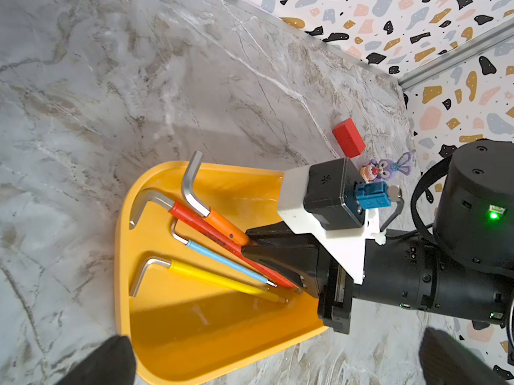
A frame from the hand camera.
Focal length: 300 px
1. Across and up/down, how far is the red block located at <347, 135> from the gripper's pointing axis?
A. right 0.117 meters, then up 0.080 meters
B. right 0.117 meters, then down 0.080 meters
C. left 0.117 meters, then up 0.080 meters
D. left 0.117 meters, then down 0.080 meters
B. right 0.117 meters, then down 0.080 meters
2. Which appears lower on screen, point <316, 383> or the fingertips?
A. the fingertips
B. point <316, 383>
B. point <316, 383>
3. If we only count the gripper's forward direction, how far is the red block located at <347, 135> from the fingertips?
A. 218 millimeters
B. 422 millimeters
B. 422 millimeters
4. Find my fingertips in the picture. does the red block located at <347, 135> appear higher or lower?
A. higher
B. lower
A. higher
